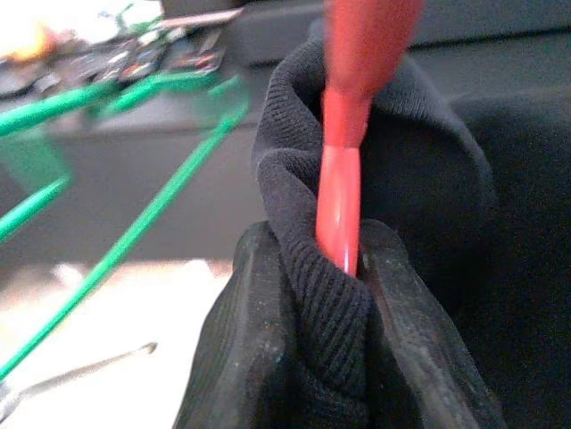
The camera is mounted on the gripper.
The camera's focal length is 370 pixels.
What's the distance to pixel (330, 176) from the camera position?
Answer: The camera is separated from pixel (330, 176) by 7.2 cm.
Please tell me the depth of pixel (352, 114) as seen from the camera.
Answer: Seen from the camera, pixel (352, 114) lies at a depth of 7.0 cm.
Report the depth value at pixel (278, 210).
Answer: Pixel (278, 210) has a depth from the camera of 7.7 cm.
Please compare pixel (252, 297) and pixel (293, 187) and say which is nearer to the camera.
Answer: Of the two, pixel (252, 297) and pixel (293, 187), the one nearest the camera is pixel (252, 297).
Length of the straight line joining pixel (330, 176) and pixel (128, 411)?
Answer: The distance separating pixel (330, 176) and pixel (128, 411) is roughly 85.7 cm.
I'd like to know the distance between pixel (293, 187) and pixel (251, 291).
Answer: The straight-line distance between pixel (293, 187) and pixel (251, 291) is 3.0 cm.
Order pixel (128, 411) and pixel (251, 291) by distance to the camera: which is closest?
Answer: Of the two, pixel (128, 411) and pixel (251, 291), the one nearest the camera is pixel (251, 291).
Report the point-to-point distance between pixel (352, 114) and pixel (252, 297).
Answer: The actual distance between pixel (352, 114) and pixel (252, 297) is close to 3.9 cm.
